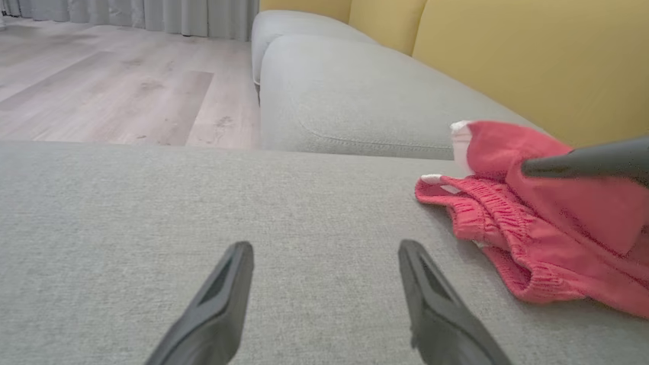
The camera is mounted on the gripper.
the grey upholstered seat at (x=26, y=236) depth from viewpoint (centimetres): 21.9
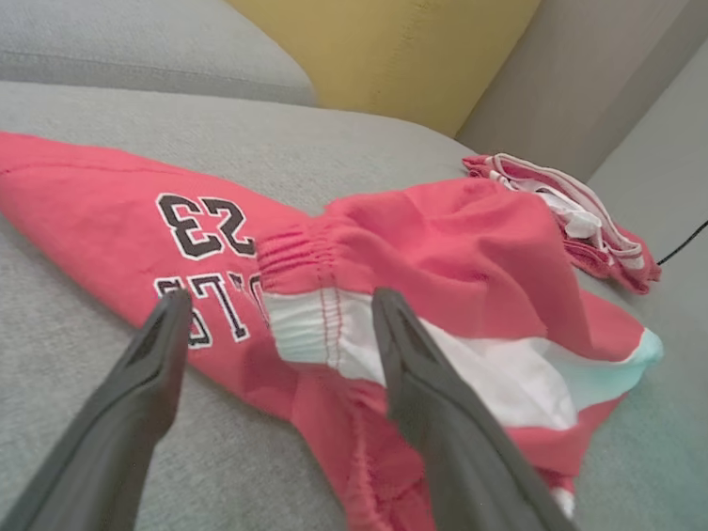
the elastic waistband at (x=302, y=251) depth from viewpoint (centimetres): 11.5
